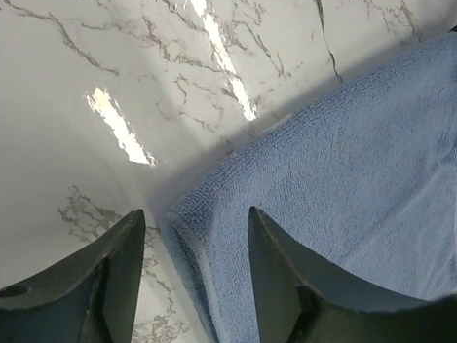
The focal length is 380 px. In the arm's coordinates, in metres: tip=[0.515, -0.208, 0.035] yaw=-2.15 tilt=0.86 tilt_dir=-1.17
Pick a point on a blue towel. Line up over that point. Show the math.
Blue towel: at (361, 175)
Spot straight below the gripper: (182, 209)
Error right in the picture ~ 0.129 m
Error up in the picture ~ -0.003 m
Picture right, in the arm's axes = (cos(yaw), sin(yaw)) = (cos(-2.15), sin(-2.15)) = (-0.547, -0.837)
Picture up, in the arm's axes = (-sin(yaw), cos(yaw)) = (0.837, -0.547)
Move = error right * picture right + error up * picture up = 0.129 * (-0.547, -0.837) + (-0.003) * (0.837, -0.547) = (-0.073, -0.106) m
Goal = tip + move = (0.515, -0.208) + (-0.073, -0.106) = (0.442, -0.314) m
Length of the move = sqrt((-0.073)**2 + (-0.106)**2) = 0.129 m
Already lined up (within 0.02 m)? 0.129 >= 0.02, so no
